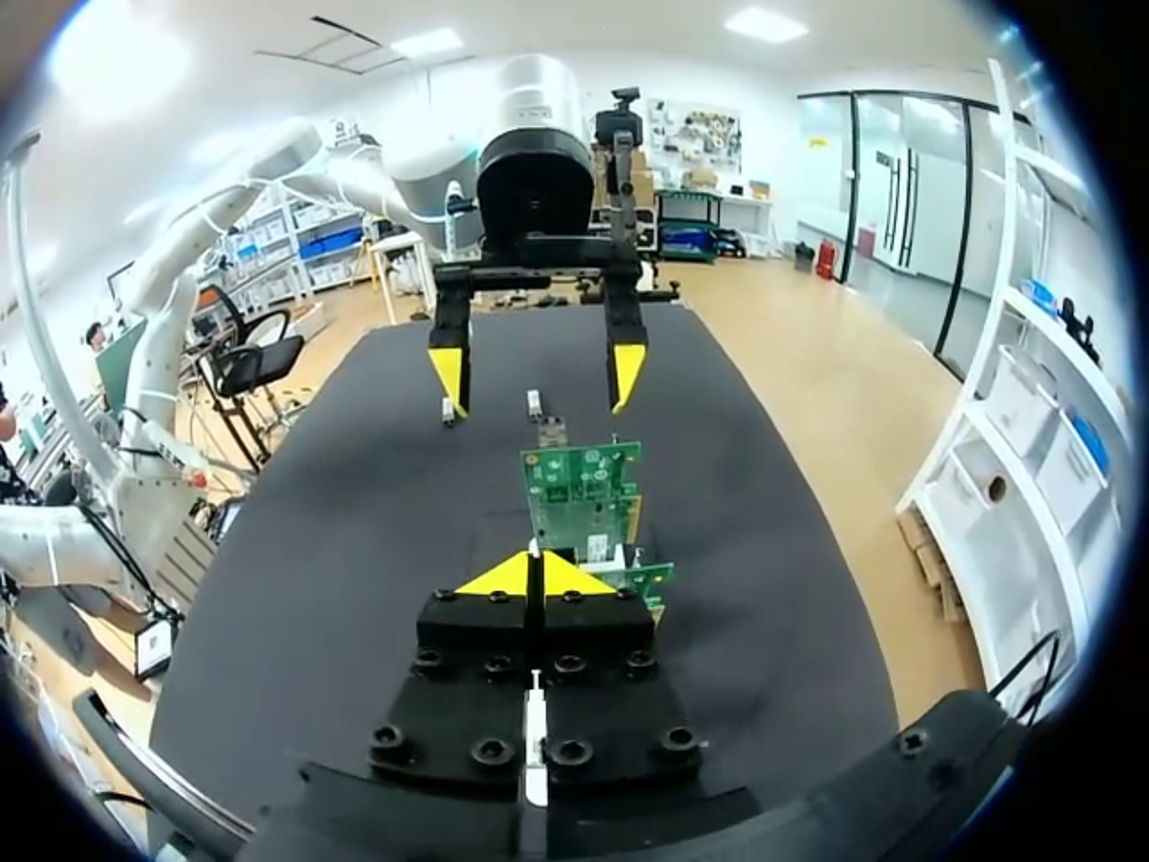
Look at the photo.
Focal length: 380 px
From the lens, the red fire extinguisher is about 317 centimetres away.
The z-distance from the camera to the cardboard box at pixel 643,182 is 271 centimetres.
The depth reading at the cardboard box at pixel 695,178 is 342 centimetres.
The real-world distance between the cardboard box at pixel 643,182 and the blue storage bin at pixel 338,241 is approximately 321 centimetres.
